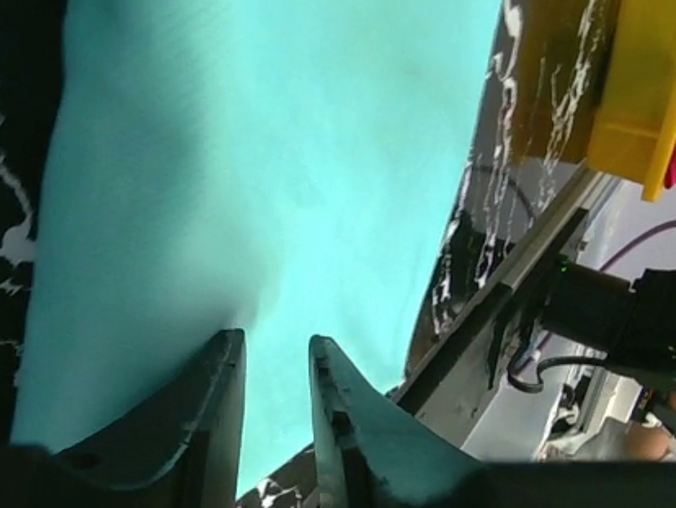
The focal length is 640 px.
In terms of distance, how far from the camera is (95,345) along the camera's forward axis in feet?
0.39

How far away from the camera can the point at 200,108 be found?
116 millimetres

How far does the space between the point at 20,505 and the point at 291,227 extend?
5.04 inches

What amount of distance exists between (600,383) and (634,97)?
1.16 meters

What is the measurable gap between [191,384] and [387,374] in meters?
0.15

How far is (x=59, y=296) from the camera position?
11.6 centimetres

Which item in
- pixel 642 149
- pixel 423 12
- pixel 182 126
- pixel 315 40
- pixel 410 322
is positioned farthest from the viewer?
pixel 642 149

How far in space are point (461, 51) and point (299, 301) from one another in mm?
102

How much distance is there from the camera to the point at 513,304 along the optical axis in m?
0.49

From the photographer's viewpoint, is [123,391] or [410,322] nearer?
[123,391]

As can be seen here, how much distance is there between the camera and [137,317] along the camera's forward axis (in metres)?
0.12

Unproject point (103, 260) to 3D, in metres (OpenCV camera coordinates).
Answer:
(-0.044, 0.001, 0.116)

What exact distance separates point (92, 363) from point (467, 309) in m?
0.35

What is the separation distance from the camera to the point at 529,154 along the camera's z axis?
416mm

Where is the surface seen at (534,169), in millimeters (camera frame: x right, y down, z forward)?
(131, -57, 440)

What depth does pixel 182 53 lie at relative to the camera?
4.34 inches

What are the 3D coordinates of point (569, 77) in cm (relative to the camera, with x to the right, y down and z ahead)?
(15.2, -11.7, 43.6)

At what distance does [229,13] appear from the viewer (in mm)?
115

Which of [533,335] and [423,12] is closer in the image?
[423,12]

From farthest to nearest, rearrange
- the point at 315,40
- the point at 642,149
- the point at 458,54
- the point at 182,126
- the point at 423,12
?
1. the point at 642,149
2. the point at 458,54
3. the point at 423,12
4. the point at 315,40
5. the point at 182,126

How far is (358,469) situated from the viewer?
0.08 metres

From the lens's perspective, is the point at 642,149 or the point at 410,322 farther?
the point at 642,149

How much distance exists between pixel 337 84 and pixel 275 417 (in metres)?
0.10
